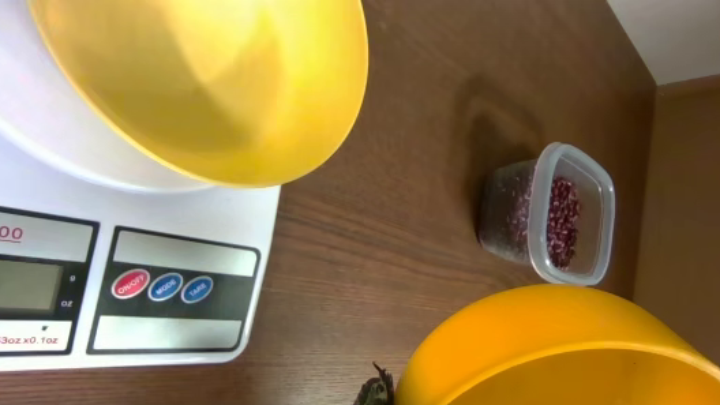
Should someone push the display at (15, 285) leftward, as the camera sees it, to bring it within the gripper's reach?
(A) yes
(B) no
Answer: B
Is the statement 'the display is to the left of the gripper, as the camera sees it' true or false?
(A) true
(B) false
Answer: A
